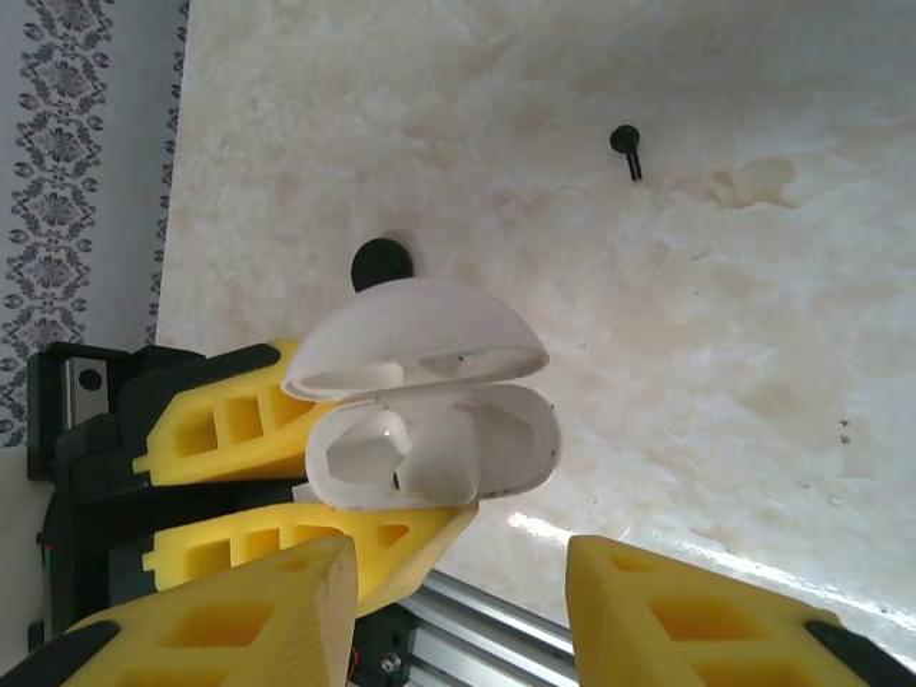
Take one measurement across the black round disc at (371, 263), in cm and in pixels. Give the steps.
True span ~ 4.4 cm
Edges: (351, 269), (408, 253)
Span in the image = sqrt((408 - 351)**2 + (269 - 253)**2) = 59 px
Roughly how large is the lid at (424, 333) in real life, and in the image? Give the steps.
True span ~ 4.0 cm
Edges: (299, 348), (522, 322)
Span in the image = sqrt((522 - 299)**2 + (348 - 322)**2) = 225 px
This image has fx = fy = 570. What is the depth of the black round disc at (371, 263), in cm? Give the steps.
Distance = focal length * true span / span in the image = 570 * 4.4 / 59 = 42.5 cm
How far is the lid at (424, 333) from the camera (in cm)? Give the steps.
Distance = focal length * true span / span in the image = 570 * 4.0 / 225 = 10.1 cm
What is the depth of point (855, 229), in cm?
27.5
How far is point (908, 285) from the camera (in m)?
0.265
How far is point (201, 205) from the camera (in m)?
0.530
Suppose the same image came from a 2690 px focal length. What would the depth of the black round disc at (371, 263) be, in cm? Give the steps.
Distance = focal length * true span / span in the image = 2690 * 4.4 / 59 = 200.6 cm
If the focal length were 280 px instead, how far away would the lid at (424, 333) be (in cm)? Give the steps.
Distance = focal length * true span / span in the image = 280 * 4.0 / 225 = 5.0 cm
